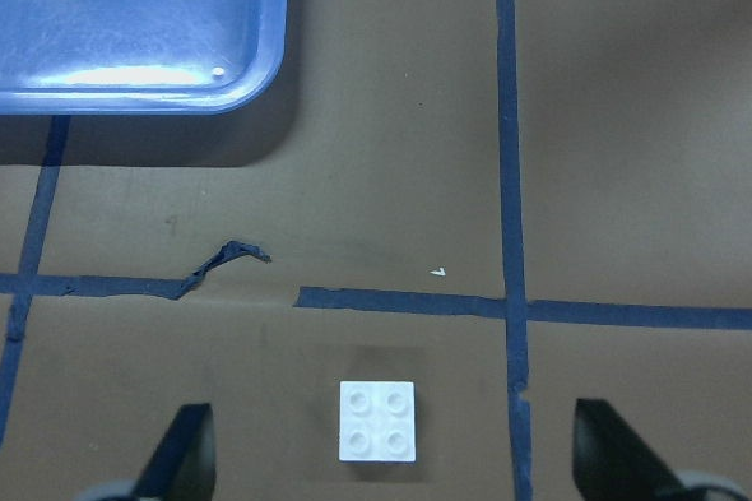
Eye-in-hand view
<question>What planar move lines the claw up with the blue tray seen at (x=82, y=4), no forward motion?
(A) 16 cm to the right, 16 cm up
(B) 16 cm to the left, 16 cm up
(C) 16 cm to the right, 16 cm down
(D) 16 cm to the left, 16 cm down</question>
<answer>B</answer>
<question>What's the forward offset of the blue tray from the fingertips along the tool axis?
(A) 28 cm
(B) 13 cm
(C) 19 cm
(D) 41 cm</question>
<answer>C</answer>
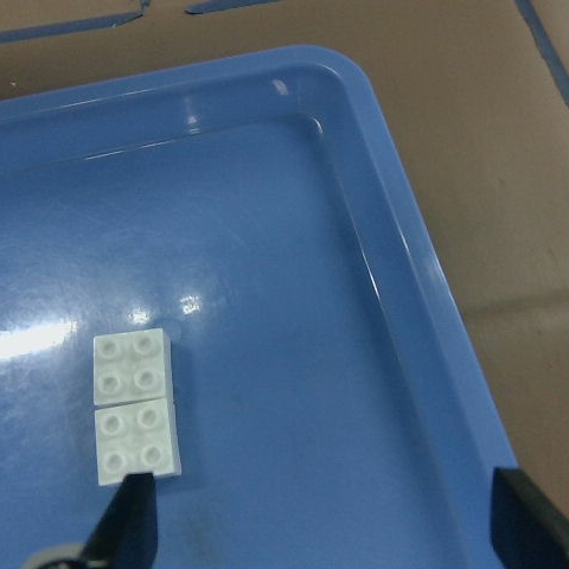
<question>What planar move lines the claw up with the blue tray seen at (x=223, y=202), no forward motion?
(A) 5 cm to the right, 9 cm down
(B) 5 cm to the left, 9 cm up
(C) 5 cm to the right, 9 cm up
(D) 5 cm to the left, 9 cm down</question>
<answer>B</answer>
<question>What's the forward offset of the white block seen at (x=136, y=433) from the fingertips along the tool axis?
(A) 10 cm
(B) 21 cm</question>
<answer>A</answer>
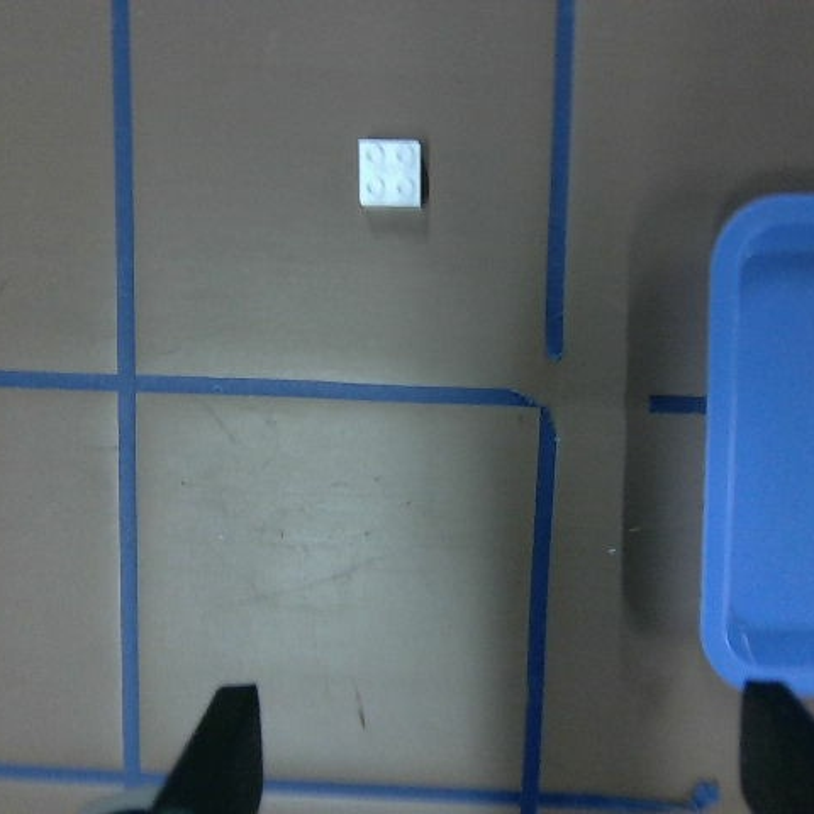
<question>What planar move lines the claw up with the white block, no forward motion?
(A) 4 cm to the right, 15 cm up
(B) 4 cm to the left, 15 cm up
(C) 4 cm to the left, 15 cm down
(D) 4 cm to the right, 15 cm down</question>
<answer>B</answer>
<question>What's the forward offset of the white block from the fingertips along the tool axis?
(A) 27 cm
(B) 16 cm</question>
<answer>A</answer>
